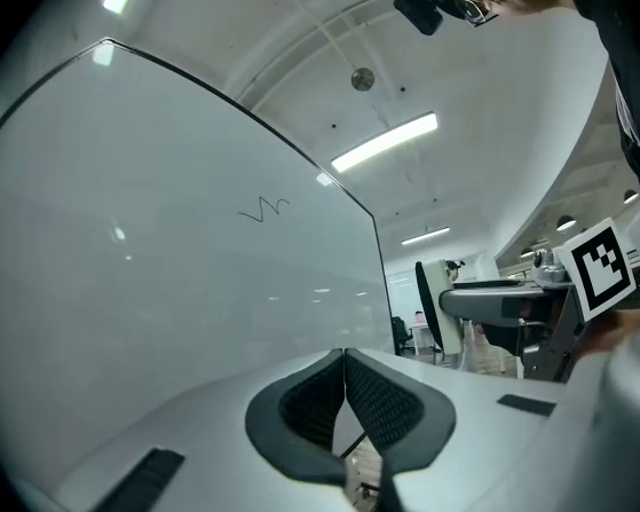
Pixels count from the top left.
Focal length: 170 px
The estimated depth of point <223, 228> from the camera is 0.30 m.
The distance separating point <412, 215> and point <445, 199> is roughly 1.02 m.
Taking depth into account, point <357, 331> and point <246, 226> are 0.46 m apart.
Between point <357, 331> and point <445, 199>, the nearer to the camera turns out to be point <357, 331>.
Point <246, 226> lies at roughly 0.34 m from the camera.
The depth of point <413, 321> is 4.56 m.
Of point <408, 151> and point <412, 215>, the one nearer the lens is point <408, 151>.
